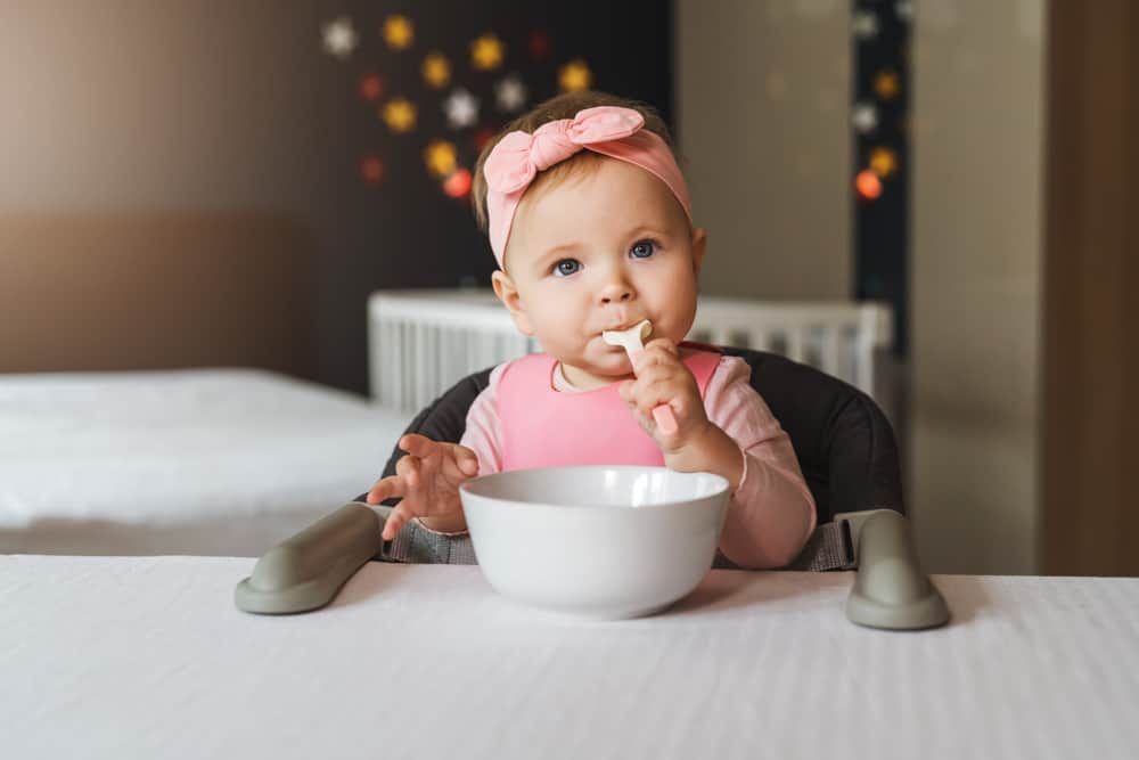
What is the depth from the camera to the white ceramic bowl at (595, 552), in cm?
54.4
